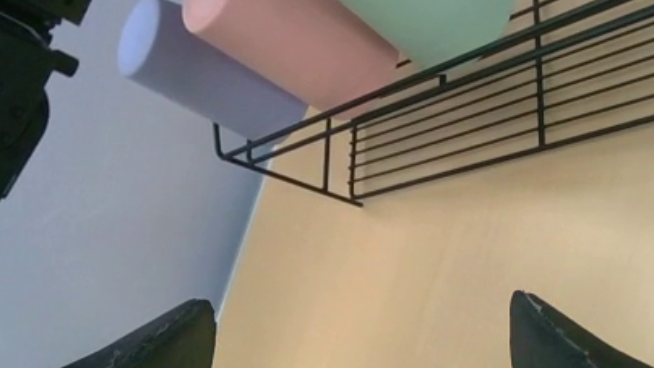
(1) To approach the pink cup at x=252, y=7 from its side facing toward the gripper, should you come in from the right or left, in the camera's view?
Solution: right
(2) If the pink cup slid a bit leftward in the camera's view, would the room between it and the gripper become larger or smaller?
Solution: larger
